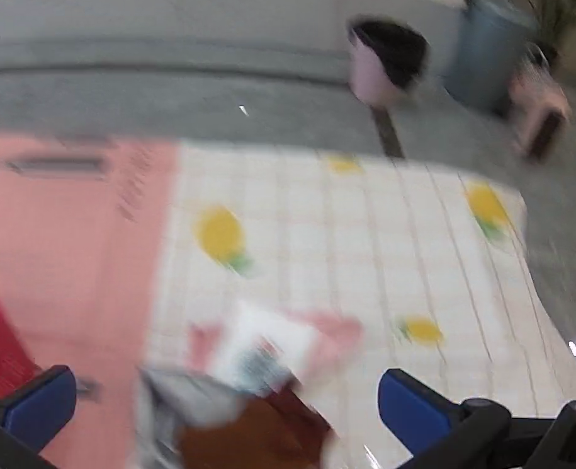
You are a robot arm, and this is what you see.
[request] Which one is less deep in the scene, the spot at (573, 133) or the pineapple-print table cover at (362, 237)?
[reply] The pineapple-print table cover at (362, 237).
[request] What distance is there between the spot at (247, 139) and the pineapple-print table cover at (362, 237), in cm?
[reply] 78.5 cm.
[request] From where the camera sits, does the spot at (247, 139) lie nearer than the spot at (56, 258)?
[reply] No.
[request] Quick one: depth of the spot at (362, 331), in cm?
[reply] 42.3 cm.
